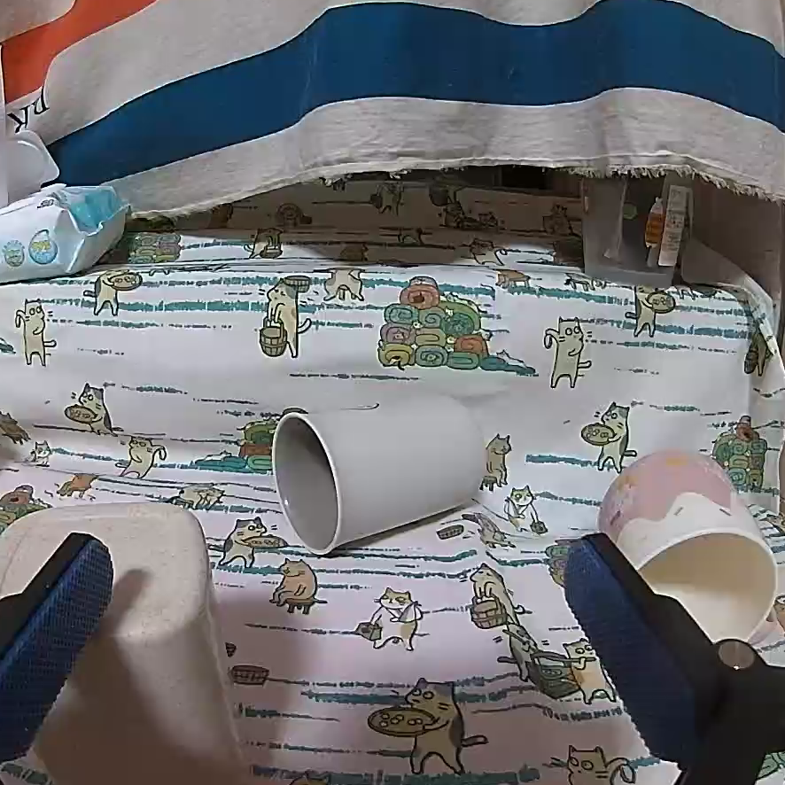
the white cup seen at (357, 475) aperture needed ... 0.069 meters
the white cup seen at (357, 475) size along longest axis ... 0.131 meters
